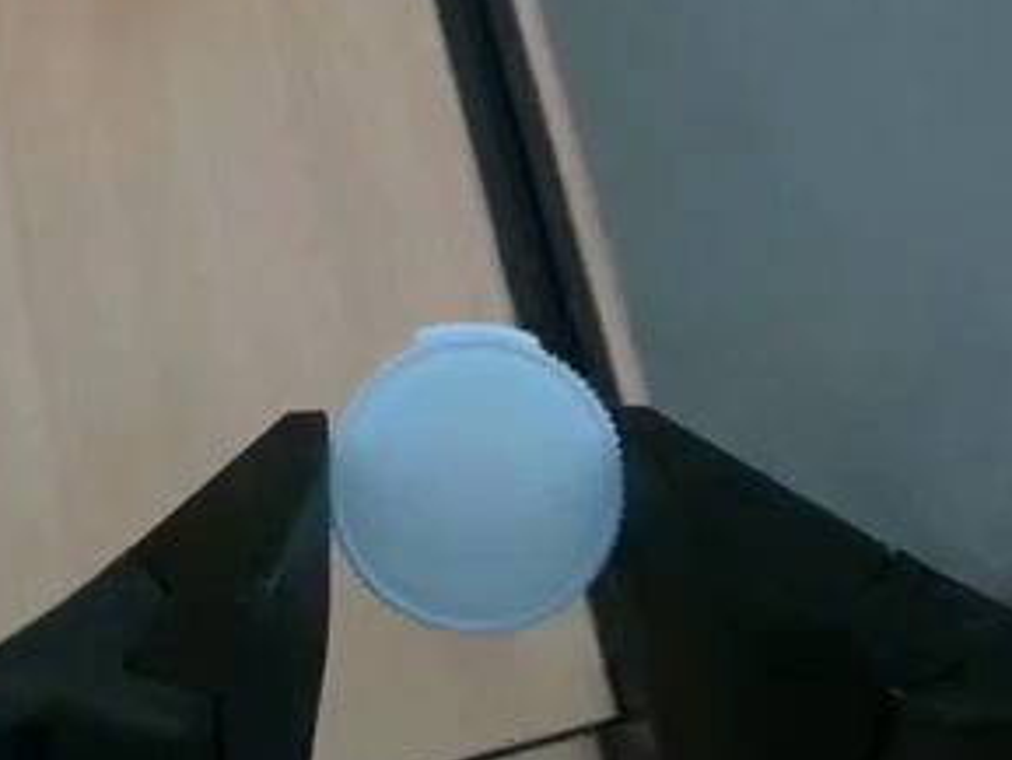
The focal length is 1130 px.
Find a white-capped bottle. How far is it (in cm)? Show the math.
Pixel: (474, 481)
Opposite edges: (477, 323), (477, 628)
Size in pixels = 628 - 323 = 305 px
Actual size ~ 2.7 cm
Distance = focal length * actual size / size in pixels = 1130 * 2.7 / 305 = 10.0 cm
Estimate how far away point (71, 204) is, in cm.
21.0
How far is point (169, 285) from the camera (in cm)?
20.9
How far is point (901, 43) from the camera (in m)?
1.21
